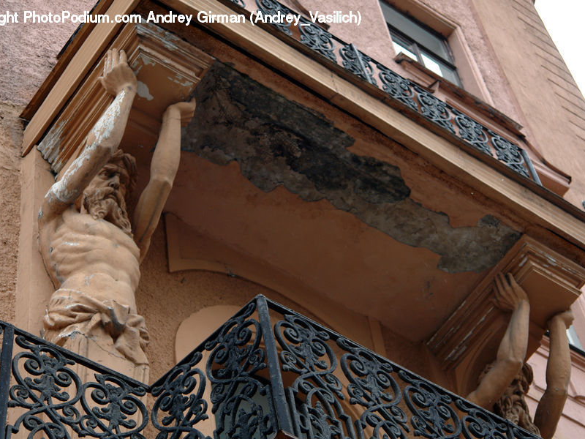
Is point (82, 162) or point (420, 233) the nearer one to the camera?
point (82, 162)

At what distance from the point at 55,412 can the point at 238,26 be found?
120 inches

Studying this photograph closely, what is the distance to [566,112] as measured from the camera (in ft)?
42.2

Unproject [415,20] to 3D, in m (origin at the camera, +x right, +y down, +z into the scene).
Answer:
(1.52, -2.44, 12.37)

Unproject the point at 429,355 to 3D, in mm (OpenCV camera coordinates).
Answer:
(1044, 1039, 7664)

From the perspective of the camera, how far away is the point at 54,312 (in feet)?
16.2

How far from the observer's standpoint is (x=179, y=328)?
20.3 ft

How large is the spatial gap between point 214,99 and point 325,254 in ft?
4.98

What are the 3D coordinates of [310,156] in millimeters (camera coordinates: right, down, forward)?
(121, -422, 6790)

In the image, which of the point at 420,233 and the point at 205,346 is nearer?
the point at 205,346

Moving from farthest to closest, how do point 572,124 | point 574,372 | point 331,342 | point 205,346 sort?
1. point 572,124
2. point 574,372
3. point 331,342
4. point 205,346

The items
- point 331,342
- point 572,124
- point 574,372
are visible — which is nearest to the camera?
point 331,342

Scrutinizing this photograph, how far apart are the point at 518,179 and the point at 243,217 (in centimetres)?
202

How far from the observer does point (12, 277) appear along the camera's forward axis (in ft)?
18.1

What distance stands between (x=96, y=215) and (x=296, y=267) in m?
2.05

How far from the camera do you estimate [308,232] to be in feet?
23.5

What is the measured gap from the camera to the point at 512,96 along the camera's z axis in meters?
12.0

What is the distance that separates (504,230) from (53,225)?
10.8 feet

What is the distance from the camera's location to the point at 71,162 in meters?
6.04

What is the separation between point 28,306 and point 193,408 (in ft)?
4.23

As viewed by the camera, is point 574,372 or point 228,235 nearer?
point 228,235

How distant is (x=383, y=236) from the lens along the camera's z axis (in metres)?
7.24

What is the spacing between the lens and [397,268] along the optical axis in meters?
7.40
